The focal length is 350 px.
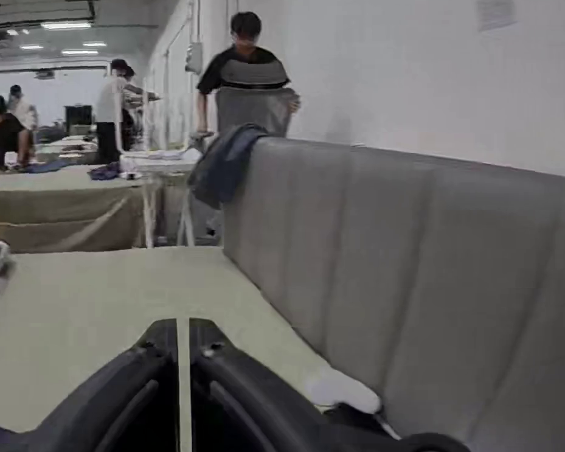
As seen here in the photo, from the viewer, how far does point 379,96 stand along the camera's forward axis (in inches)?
85.37

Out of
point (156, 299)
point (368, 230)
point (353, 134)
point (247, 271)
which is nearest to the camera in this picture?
point (368, 230)

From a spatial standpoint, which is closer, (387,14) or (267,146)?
(267,146)

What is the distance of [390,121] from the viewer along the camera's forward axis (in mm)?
2126

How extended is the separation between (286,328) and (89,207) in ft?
5.442

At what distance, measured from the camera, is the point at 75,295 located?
0.711 metres

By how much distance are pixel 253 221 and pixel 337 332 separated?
38.3 cm

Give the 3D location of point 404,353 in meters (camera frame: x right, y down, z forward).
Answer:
(0.168, 0.168, 0.436)

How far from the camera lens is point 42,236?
175.0cm

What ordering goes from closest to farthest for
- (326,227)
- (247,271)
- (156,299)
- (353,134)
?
(326,227)
(156,299)
(247,271)
(353,134)

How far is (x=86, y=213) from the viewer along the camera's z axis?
185.4cm

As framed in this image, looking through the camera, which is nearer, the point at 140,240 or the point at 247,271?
the point at 247,271

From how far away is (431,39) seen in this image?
1700mm

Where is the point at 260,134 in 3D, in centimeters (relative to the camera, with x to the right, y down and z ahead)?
(-5.0, -22.6, 84.5)

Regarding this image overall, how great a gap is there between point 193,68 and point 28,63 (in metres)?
4.737

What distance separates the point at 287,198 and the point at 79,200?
1648mm

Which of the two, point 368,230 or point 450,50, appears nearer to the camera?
point 368,230

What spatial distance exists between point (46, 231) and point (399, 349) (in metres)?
2.045

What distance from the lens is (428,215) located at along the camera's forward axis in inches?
15.65

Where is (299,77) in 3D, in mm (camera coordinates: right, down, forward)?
(204, -1341, 3012)

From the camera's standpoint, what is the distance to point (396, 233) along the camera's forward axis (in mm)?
448

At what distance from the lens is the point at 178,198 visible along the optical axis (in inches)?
84.80

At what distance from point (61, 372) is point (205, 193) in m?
0.601
